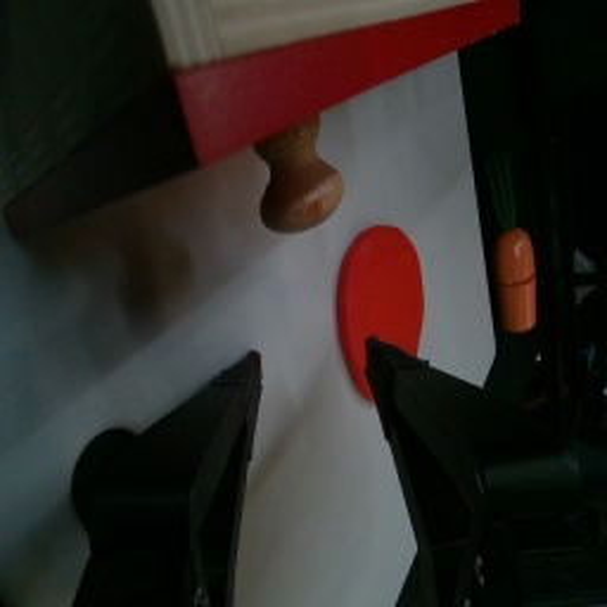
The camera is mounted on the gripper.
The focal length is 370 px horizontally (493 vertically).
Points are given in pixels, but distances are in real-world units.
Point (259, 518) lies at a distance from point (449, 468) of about 9.0 cm.
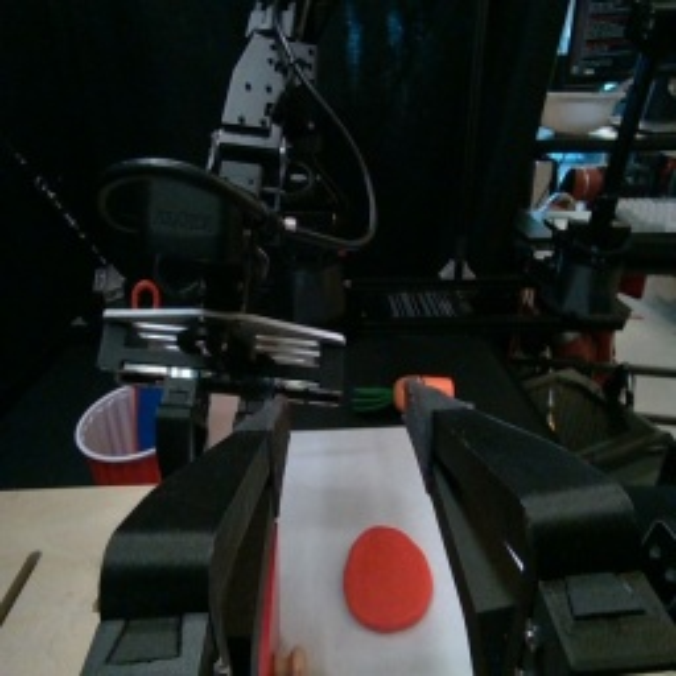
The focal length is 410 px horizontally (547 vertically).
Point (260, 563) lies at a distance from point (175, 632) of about 4.1 cm.
